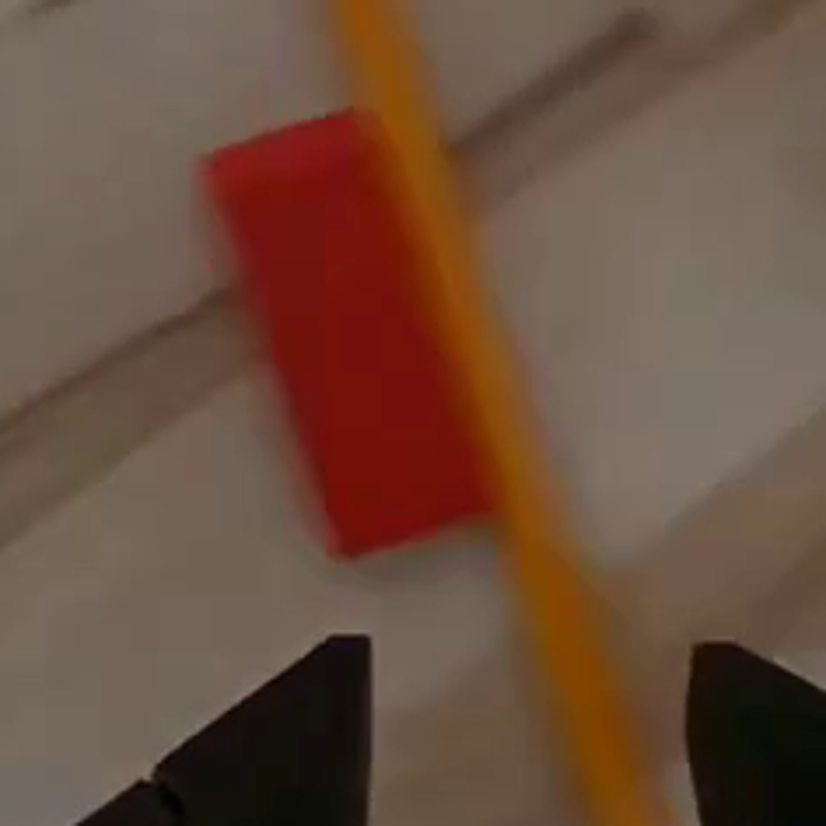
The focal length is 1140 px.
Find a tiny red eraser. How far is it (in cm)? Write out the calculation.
Location: (341, 330)
Endpoints: (277, 132), (413, 541)
Apparent span = √((413 − 277)² + (541 − 132)²) = 431 px
Actual span ≈ 5.0 cm
Distance from the camera = focal length × actual span / apparent span = 1140 × 5.0 / 431 = 13.2 cm
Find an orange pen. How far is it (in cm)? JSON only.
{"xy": [491, 463], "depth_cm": 13.4}
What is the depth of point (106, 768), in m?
0.14
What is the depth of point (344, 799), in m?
0.09
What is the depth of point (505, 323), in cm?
13.7
